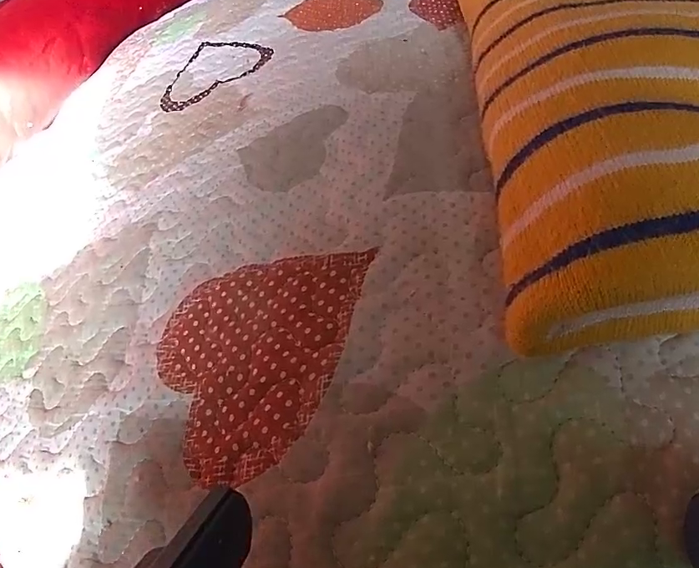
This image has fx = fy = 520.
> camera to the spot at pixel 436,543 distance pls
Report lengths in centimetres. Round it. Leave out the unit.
11
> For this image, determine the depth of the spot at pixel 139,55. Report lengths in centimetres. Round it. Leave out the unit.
52
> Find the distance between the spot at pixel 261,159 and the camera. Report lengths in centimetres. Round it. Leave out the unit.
27
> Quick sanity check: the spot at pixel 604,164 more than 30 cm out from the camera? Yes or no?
No.
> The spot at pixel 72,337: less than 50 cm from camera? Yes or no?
Yes.
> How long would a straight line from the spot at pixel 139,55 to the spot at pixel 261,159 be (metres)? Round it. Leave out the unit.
0.39
